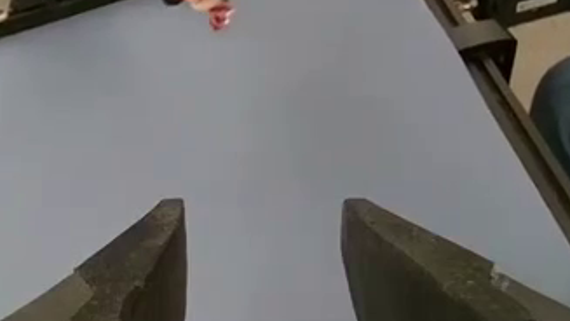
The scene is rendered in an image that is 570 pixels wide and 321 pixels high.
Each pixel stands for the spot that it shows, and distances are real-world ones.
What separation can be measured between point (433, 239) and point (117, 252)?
4.7cm

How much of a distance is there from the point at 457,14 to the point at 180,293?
0.42 metres

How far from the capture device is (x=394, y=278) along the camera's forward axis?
0.09 metres

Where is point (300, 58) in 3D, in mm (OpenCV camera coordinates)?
(11, -83, 461)

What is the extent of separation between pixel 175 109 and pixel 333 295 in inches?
8.10

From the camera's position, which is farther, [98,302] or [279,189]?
[279,189]

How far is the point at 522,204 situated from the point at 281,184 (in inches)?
5.72

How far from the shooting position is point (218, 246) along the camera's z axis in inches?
14.41

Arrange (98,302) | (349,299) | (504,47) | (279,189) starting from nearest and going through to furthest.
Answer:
(98,302) < (349,299) < (279,189) < (504,47)

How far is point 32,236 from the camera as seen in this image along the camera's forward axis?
39.9 cm

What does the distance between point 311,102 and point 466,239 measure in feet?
0.49

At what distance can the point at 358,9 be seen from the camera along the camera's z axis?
0.48 metres

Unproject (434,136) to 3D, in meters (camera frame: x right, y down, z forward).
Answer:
(0.097, -0.016, 0.388)

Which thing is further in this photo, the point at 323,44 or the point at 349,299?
the point at 323,44

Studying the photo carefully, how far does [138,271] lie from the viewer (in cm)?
7.3

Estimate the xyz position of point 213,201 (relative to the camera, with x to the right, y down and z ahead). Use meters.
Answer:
(-0.050, 0.028, 0.390)

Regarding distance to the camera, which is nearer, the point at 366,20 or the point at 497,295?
the point at 497,295

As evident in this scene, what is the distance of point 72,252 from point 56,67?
0.718 feet

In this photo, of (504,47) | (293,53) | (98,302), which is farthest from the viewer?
(293,53)

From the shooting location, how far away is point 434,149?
382mm

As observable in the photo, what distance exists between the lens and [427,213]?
354 mm

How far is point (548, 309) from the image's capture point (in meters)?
0.07

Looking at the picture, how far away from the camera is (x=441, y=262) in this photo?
81mm
